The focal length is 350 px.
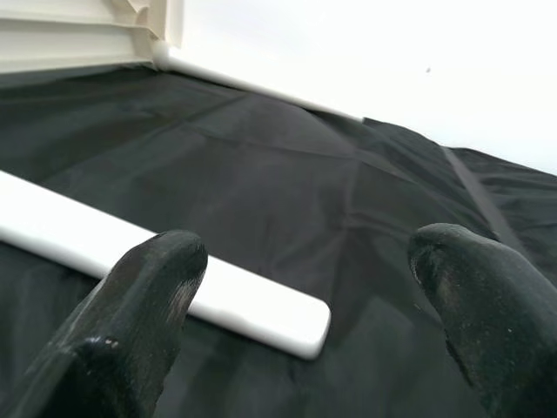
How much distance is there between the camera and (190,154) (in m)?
0.319

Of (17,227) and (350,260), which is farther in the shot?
(350,260)

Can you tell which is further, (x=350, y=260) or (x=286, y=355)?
(x=350, y=260)

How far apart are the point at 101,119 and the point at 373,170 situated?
0.288m

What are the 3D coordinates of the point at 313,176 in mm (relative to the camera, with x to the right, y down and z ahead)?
(33, -27, 331)

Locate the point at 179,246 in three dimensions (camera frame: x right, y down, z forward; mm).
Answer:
(-23, 10, 83)

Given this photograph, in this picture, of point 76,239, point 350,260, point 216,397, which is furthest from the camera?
point 350,260

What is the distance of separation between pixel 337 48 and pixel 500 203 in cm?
35.5

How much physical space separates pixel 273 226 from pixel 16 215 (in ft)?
0.468

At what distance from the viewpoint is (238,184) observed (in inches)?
11.25

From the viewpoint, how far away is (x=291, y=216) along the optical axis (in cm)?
25.9

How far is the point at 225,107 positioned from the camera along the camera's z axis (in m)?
0.481

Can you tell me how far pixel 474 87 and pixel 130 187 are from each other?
0.549 meters

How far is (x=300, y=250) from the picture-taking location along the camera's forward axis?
0.734ft

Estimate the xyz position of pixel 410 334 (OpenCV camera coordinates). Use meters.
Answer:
(0.066, 0.065, 0.176)

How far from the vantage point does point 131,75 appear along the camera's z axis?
52.7 cm

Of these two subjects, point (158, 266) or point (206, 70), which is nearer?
point (158, 266)

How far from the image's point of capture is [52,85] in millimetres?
414

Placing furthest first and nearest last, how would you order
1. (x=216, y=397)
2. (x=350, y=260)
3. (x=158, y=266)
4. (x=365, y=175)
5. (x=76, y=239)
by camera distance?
(x=365, y=175)
(x=350, y=260)
(x=76, y=239)
(x=216, y=397)
(x=158, y=266)

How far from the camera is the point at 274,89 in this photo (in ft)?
1.990

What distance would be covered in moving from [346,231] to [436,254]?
6.76 inches

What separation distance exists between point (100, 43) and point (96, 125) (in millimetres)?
196

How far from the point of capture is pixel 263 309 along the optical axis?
0.158 meters
